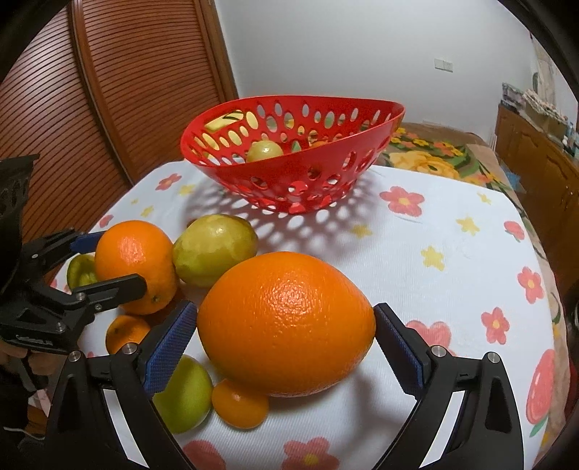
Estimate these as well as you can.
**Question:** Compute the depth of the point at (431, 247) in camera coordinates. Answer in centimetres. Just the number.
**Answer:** 17.5

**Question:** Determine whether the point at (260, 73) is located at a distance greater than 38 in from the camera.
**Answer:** Yes.

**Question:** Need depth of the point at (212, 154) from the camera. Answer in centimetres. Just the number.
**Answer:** 25.2

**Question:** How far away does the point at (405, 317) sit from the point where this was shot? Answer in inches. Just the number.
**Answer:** 5.5

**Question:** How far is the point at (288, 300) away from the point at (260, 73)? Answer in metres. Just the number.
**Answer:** 2.292

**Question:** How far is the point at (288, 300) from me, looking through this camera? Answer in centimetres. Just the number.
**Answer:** 8.6

